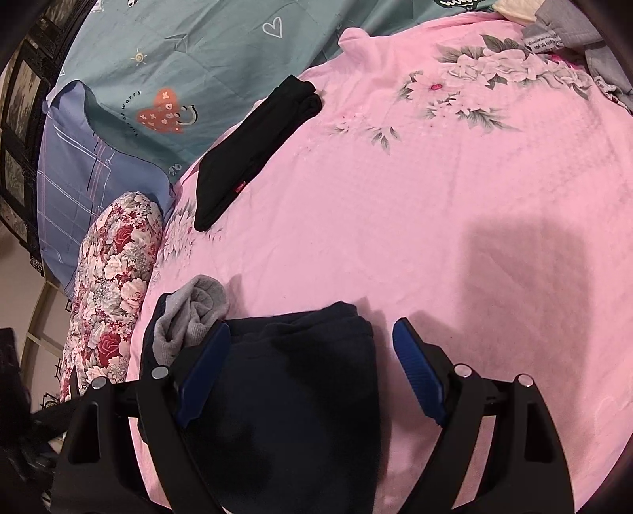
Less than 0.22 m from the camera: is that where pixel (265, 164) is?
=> no
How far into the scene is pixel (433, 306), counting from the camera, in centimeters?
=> about 12.5 cm
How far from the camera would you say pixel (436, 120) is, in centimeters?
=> about 19.0 cm
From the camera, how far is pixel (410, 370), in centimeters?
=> about 8.9 cm
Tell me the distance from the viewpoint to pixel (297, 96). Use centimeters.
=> about 30.8 cm
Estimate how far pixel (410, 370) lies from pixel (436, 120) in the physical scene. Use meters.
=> about 0.223 m
